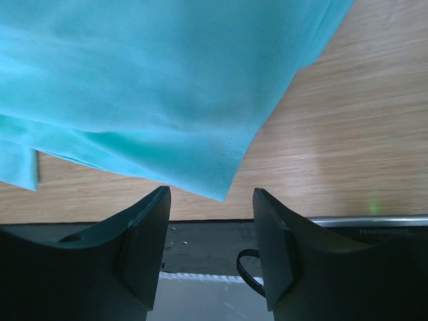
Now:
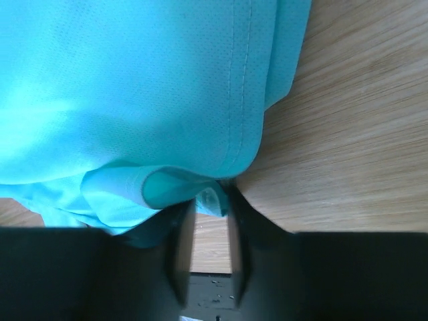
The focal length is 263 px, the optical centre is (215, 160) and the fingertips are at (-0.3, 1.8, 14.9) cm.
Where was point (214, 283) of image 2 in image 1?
[173, 230]
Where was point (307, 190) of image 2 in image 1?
[288, 146]
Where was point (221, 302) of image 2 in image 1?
[172, 248]
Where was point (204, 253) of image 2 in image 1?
[174, 200]
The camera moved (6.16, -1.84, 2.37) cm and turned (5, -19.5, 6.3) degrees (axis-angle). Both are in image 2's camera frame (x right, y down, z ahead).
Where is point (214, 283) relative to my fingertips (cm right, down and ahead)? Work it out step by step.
Match in image 1: (173, 230)
Lens distortion: small
With the camera's turn undone = (173, 230) rotated by (-5, 19.5, -6.3) degrees = (273, 255)
Shift in x = 273 - 214 = 59 px
Pixels from centre = 273 - 215 = 58 px
Depth = (focal length × move right - pixels from centre × move ahead) / shift = (263 × 6.16 - 58 × 2.37) / 59 = (1620.08 - 137.46) / 59 = 1482.62 / 59 = 25.1 cm
Right of the camera = (x - centre x) × depth / focal length = (214 - 215) × 25.1 / 263 = -0.1 cm
Down from the camera = (y - centre y) × depth / focal length = (283 - 160) × 25.1 / 263 = 11.7 cm
From the fingertips = (right, down, depth) - fingertips = (-0.1, 11.7, 25.1) - (-0.3, 1.8, 14.9) = (0.2, 9.9, 10.2) cm
Would closing now pinch that exact spot? no
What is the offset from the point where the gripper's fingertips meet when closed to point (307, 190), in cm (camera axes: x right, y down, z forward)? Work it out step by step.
Match in image 1: (288, 146)
Lens distortion: small
With the camera's turn undone = (288, 146) rotated by (-5, 19.5, -6.3) degrees = (398, 154)
Shift in x = 398 - 307 = 91 px
Pixels from centre = 398 - 215 = 183 px
Depth = (focal length × move right - pixels from centre × move ahead) / shift = (263 × 6.16 - 183 × 2.37) / 91 = (1620.08 - 433.71) / 91 = 1186.37 / 91 = 13.0 cm
Right of the camera = (x - centre x) × depth / focal length = (307 - 215) × 13.0 / 263 = 4.5 cm
Down from the camera = (y - centre y) × depth / focal length = (190 - 160) × 13.0 / 263 = 1.5 cm
From the fingertips = (right, down, depth) - fingertips = (4.5, 1.5, 13.0) - (-0.3, 1.8, 14.9) = (4.8, -0.3, -1.9) cm
Would closing now pinch that exact spot? maybe
